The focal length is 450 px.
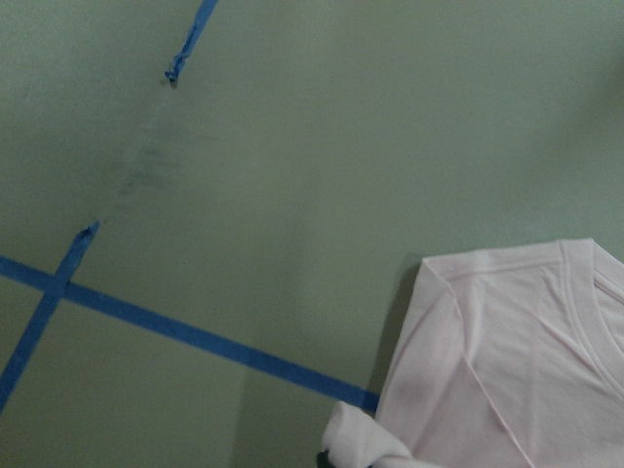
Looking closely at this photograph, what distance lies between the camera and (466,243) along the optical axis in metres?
0.29

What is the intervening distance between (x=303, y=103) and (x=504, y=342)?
0.20m

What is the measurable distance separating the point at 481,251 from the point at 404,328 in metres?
0.07

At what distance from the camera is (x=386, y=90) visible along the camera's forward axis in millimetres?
323

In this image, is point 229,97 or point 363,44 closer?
point 229,97

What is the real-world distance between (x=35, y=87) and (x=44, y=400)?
0.20m

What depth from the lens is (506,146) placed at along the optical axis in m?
0.32

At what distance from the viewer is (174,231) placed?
0.28 meters

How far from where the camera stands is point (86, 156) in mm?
287

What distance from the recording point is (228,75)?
1.035 ft

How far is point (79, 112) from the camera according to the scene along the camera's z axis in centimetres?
29.7

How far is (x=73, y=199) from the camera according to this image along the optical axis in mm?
278

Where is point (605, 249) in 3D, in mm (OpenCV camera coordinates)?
(194, 8, 299)

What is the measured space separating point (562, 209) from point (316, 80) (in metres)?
0.19

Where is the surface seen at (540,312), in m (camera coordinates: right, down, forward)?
(0.141, 0.047, 0.280)

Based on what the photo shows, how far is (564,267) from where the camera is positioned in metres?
0.29

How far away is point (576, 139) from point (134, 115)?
0.31 meters

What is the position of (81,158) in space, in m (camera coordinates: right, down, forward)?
(-0.146, -0.050, 0.287)

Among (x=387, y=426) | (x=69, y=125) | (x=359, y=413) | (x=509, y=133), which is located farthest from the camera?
(x=509, y=133)

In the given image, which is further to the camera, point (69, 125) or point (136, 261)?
point (69, 125)

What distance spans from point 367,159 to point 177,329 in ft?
0.53

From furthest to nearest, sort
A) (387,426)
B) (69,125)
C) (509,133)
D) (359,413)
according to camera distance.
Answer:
1. (509,133)
2. (69,125)
3. (387,426)
4. (359,413)

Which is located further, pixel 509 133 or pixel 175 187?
pixel 509 133
